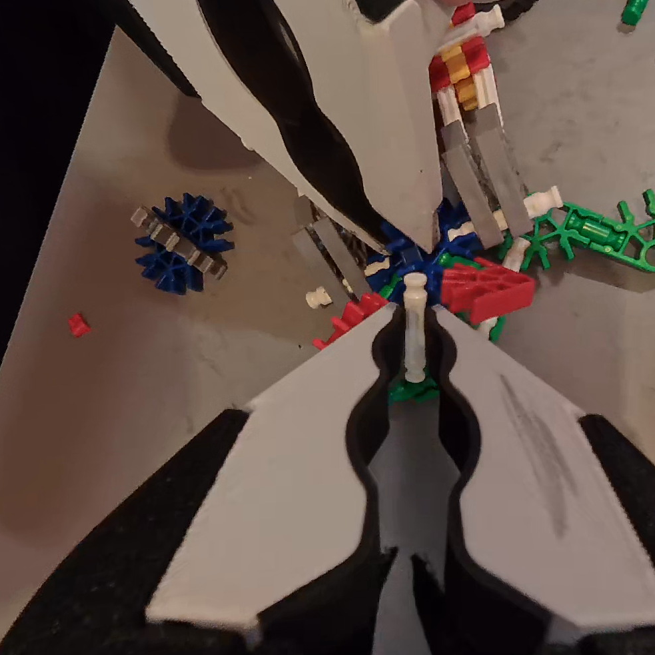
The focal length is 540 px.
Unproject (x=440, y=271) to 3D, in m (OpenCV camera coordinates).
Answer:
(0.034, -0.016, 0.155)

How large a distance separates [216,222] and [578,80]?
142 mm

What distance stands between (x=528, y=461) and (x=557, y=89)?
15.7 cm

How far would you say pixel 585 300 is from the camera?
16.6 cm

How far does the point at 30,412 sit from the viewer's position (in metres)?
0.246

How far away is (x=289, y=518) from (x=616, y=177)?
160mm

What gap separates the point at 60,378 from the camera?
0.244 meters

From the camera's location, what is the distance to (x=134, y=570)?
72mm

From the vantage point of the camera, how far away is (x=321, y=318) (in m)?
0.203

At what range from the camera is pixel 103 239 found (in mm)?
250

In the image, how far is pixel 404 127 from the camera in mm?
126

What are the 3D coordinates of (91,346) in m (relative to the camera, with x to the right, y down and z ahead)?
(-0.093, 0.009, 0.241)

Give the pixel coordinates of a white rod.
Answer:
[415, 337]

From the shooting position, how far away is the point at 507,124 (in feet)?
0.623
